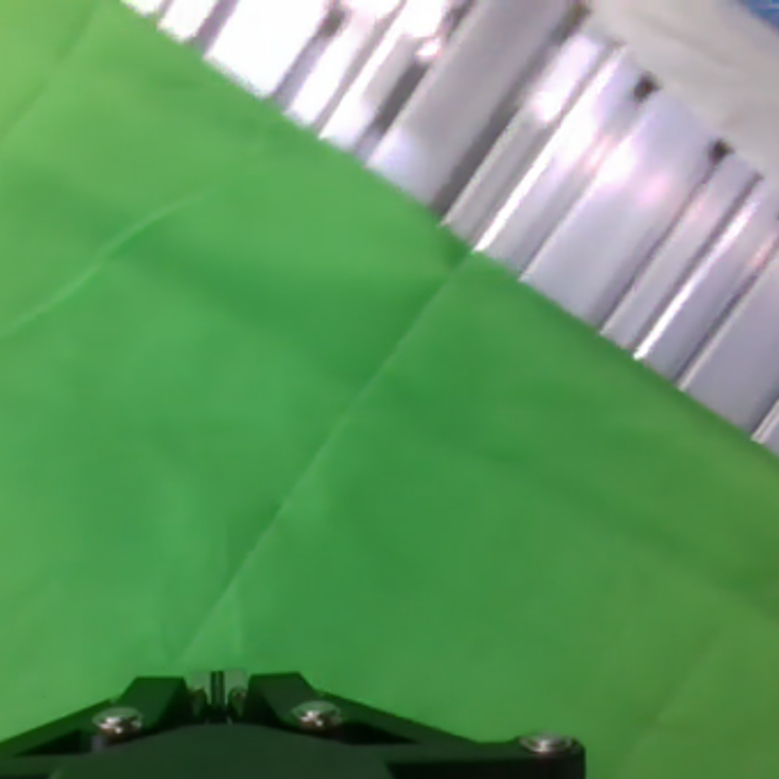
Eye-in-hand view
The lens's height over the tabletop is 43.7cm.
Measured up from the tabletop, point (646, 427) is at 2.2cm.
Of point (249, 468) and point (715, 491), point (249, 468) is lower.
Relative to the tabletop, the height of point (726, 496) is 2.4cm.
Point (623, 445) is 1.7cm above the tabletop.
